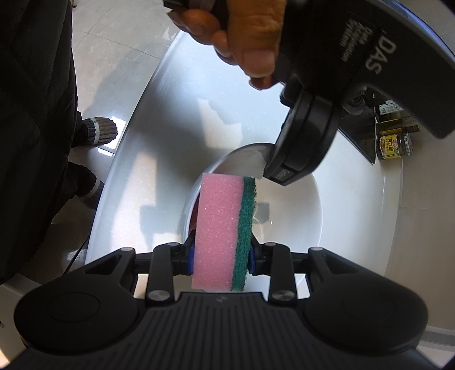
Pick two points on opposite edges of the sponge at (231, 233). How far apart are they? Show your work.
True span ~ 2.8 cm
Opposite edges: (196, 230), (252, 236)
Span in the image = sqrt((252 - 196)**2 + (236 - 230)**2) = 56 px
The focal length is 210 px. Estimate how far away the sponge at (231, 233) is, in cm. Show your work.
Distance from the camera = focal length * true span / span in the image = 210 * 2.8 / 56 = 10.5 cm
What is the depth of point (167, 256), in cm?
8.3
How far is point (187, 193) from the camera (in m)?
0.222
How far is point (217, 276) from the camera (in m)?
0.102
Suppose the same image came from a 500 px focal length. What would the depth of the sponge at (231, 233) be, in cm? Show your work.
Distance from the camera = focal length * true span / span in the image = 500 * 2.8 / 56 = 25.0 cm
